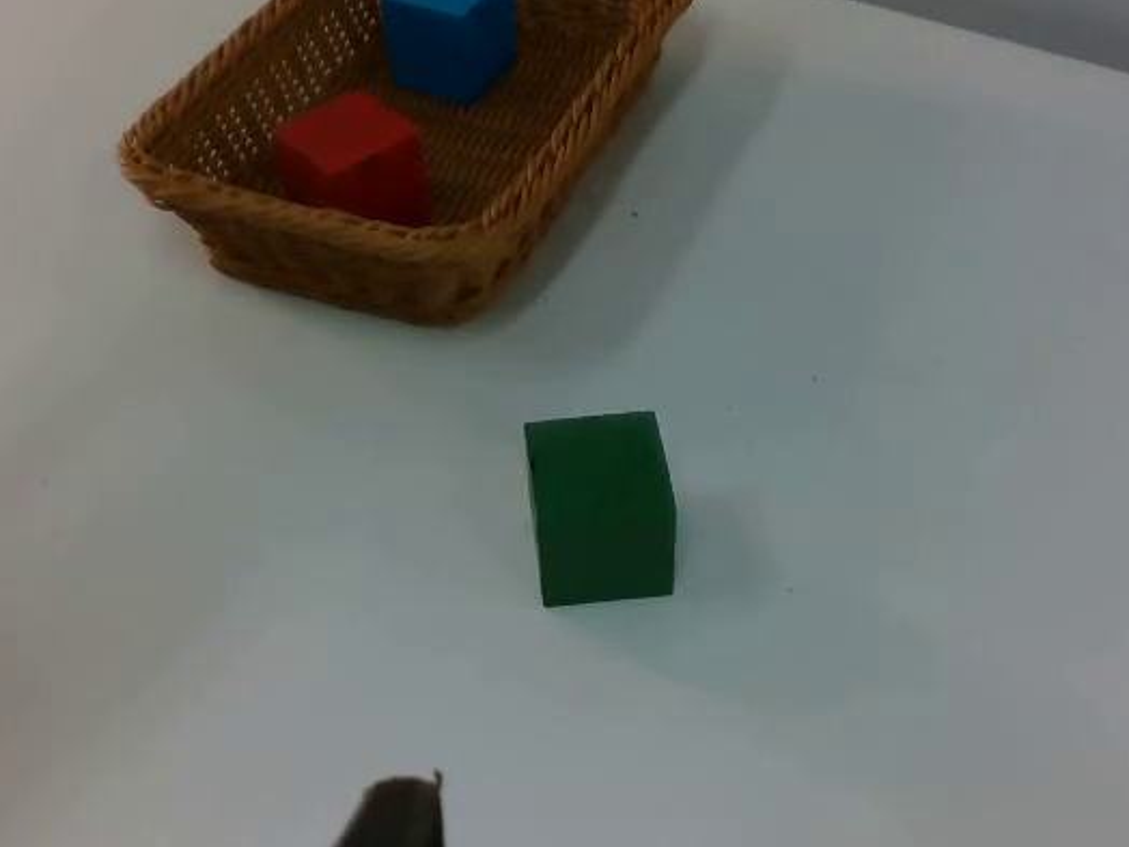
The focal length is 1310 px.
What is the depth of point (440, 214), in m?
0.63
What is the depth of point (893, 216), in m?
0.62
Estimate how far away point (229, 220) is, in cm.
57.7
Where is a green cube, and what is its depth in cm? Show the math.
Pixel: (602, 507)
Edge pixels: (594, 417), (613, 599)
Span in pixels = sqrt((613 - 594)^2 + (599 - 417)^2) = 183 px
Real span ≈ 6.7 cm
Depth = focal length * real span / span in pixels = 1310 * 6.7 / 183 = 48.0 cm
